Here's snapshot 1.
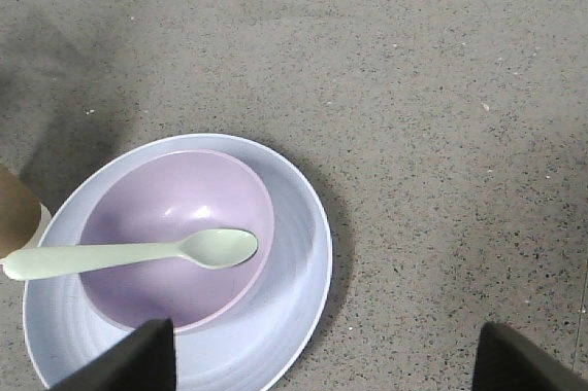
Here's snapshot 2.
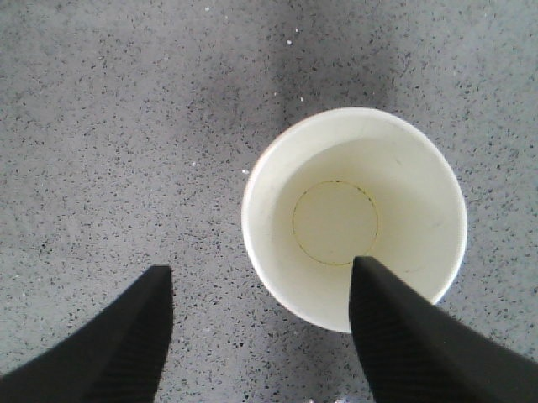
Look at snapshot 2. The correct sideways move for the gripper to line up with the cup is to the right.
